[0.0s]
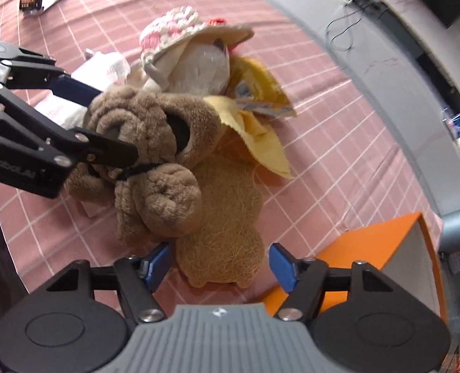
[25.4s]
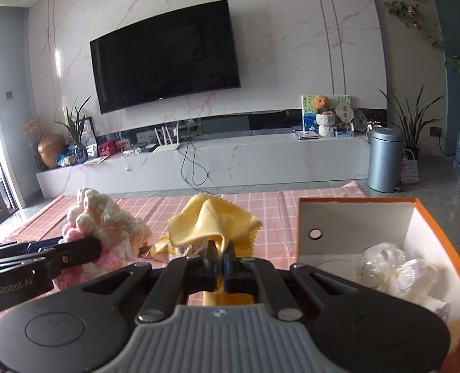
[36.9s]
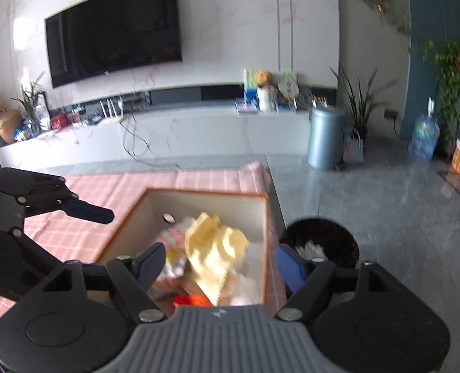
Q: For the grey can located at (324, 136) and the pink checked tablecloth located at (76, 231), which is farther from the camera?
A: the grey can
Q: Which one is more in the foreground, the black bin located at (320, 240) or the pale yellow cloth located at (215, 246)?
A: the pale yellow cloth
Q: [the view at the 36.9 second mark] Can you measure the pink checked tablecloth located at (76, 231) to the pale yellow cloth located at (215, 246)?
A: approx. 362 millimetres
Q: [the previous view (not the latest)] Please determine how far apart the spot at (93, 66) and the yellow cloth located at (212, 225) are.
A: approx. 2096 millimetres
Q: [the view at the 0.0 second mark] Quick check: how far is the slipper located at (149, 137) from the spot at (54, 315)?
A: approx. 138 millimetres
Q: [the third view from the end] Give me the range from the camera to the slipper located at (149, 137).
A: approx. 165 millimetres
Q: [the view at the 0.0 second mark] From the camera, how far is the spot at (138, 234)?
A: approx. 169 millimetres
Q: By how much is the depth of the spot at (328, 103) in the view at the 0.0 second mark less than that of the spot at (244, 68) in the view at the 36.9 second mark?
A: 1217 millimetres
